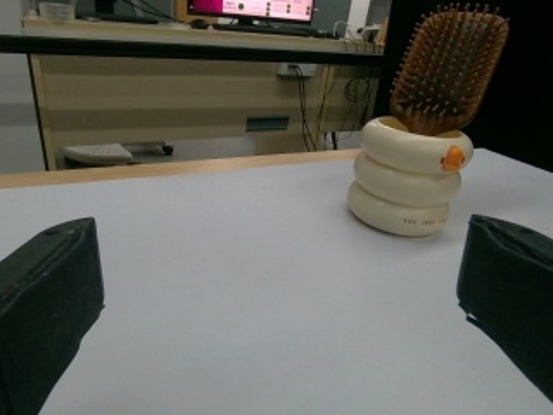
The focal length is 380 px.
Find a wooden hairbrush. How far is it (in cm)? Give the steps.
Pixel: (460, 35)
Opposite edges: (407, 51), (487, 84)
Size in pixels = √((487 − 407)² + (84 − 51)²) = 87 px
Real size ≈ 8.1 cm
Distance from the camera = focal length × real size / size in pixels = 380 × 8.1 / 87 = 35.4 cm
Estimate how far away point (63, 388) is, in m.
0.195
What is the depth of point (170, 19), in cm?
163.6
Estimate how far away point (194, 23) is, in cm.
148.9
